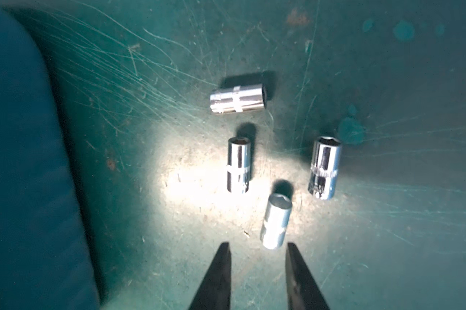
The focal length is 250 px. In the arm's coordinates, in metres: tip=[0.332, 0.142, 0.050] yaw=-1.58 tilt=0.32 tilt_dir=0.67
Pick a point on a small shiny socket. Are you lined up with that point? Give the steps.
Small shiny socket: at (277, 213)
Going straight down, the gripper lands at: (264, 219)
Offset right in the image ≈ 0.007 m
Offset up in the image ≈ 0.005 m
Image right, in the arm's axes = (cos(yaw), sin(yaw)) = (cos(-1.58), sin(-1.58)) = (-0.009, -1.000)
Image up, in the arm's axes = (-sin(yaw), cos(yaw)) = (1.000, -0.009)
Move = offset right × image right + offset up × image up = 0.007 × (-0.009, -1.000) + 0.005 × (1.000, -0.009) = (0.005, -0.007) m
Target = tip + move = (0.332, 0.142) + (0.005, -0.007) = (0.337, 0.135) m
Distance to move = √(0.005² + (-0.007)²) = 0.009 m
Lined up (within 0.02 m)? 0.009 < 0.02, so yes
